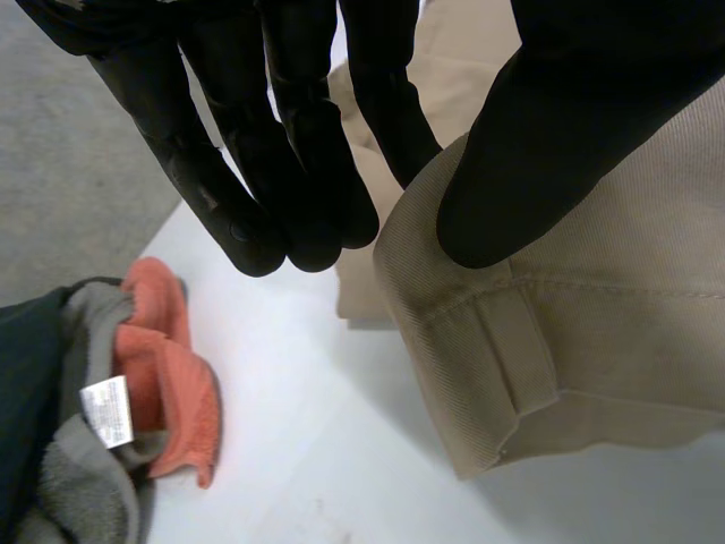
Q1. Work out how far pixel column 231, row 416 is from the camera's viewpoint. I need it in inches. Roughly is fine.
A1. Estimated at 12 inches.

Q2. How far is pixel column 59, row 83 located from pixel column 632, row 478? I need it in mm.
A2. Just about 686 millimetres.

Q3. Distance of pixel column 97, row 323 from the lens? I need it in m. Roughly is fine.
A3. Pixel column 97, row 323 sits about 0.36 metres away.

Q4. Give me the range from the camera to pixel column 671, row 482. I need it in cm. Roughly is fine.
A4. That's 16 centimetres.

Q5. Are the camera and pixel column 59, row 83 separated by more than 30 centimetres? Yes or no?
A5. yes

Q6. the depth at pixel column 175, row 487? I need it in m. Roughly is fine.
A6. Roughly 0.29 metres from the viewpoint.

